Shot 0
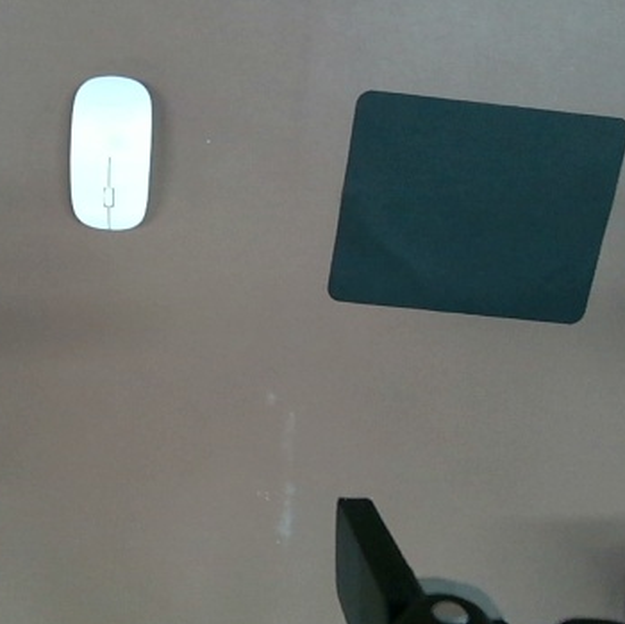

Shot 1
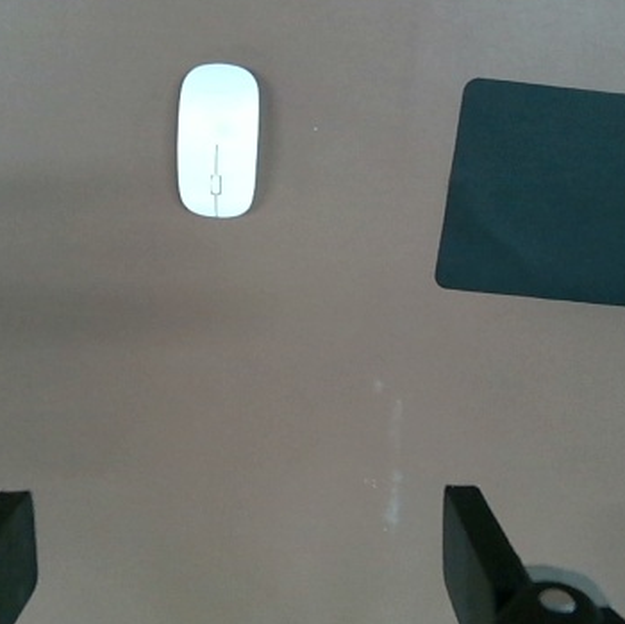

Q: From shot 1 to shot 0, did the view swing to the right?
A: Yes.
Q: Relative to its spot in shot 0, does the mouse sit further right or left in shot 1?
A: Right.
